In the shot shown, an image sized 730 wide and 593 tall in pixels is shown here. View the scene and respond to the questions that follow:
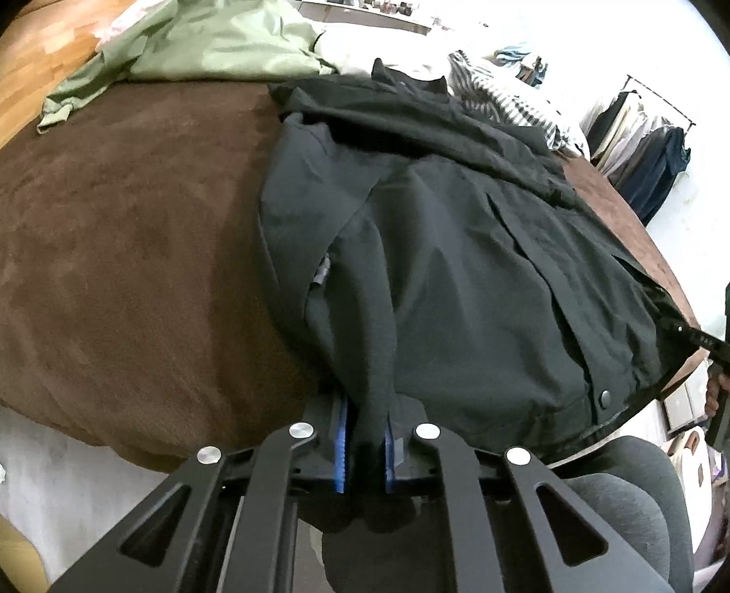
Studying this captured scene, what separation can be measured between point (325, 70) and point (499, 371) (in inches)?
28.10

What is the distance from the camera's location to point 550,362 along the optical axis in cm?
17.2

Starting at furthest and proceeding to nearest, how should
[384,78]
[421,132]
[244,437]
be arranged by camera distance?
1. [384,78]
2. [421,132]
3. [244,437]

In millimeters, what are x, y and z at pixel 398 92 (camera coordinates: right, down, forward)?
(48, -289, 347)

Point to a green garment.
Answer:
[203,34]

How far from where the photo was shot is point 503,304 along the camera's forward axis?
0.199m

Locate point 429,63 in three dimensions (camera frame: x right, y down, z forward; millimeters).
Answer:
(179, -637, 612)

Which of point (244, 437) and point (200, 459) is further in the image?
point (244, 437)

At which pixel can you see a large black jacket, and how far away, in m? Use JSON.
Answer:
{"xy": [454, 271], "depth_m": 0.198}

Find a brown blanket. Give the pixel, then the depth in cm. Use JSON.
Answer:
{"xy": [116, 271], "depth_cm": 15.1}

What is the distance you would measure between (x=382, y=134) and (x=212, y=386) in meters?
0.329

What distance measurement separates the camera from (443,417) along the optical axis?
135mm

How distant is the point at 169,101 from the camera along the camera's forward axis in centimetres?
35.5

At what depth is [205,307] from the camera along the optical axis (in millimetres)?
157

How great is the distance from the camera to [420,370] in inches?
5.84

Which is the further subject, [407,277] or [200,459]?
[407,277]

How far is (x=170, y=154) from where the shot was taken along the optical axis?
0.824ft

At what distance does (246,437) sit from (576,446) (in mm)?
214

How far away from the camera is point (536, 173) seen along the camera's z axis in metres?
0.392

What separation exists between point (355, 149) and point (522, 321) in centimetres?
26.8
